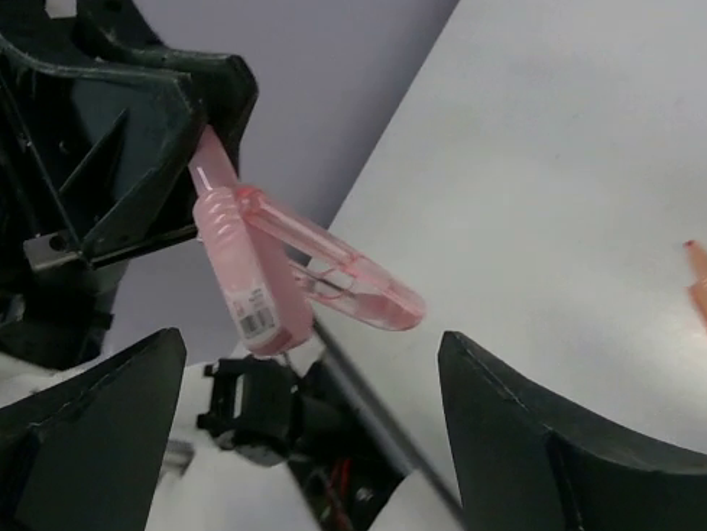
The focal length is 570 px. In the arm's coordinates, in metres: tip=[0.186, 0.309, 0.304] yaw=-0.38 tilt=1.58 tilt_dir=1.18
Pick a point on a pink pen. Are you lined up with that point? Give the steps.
Pink pen: at (271, 311)
Where the gripper would land if it went straight down: (308, 343)
Error right in the image ≈ -0.003 m
Error up in the image ≈ 0.007 m
Image right, in the arm's axes = (cos(yaw), sin(yaw)) = (cos(-0.38), sin(-0.38)) = (0.929, -0.371)
Image up, in the arm's axes = (-sin(yaw), cos(yaw)) = (0.371, 0.929)
Move = error right × image right + error up × image up = -0.003 × (0.929, -0.371) + 0.007 × (0.371, 0.929) = (0.000, 0.008) m
Target = tip + move = (0.186, 0.309) + (0.000, 0.008) = (0.186, 0.317) m
Length of the move = √(0.000² + 0.008²) = 0.008 m
Lined up (within 0.02 m)? 0.008 < 0.02, so yes
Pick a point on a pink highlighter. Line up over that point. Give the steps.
Pink highlighter: at (246, 230)
Where the gripper would land if it went straight down: (308, 343)
Error right in the image ≈ 0.003 m
Error up in the image ≈ 0.026 m
Image right, in the arm's axes = (cos(yaw), sin(yaw)) = (cos(-0.38), sin(-0.38)) = (0.929, -0.371)
Image up, in the arm's axes = (-sin(yaw), cos(yaw)) = (0.371, 0.929)
Move = error right × image right + error up × image up = 0.003 × (0.929, -0.371) + 0.026 × (0.371, 0.929) = (0.012, 0.023) m
Target = tip + move = (0.186, 0.309) + (0.012, 0.023) = (0.198, 0.332) m
Length of the move = √(0.012² + 0.023²) = 0.026 m
Lined up before the move (within 0.02 m)? 0.026 ≥ 0.02, so no
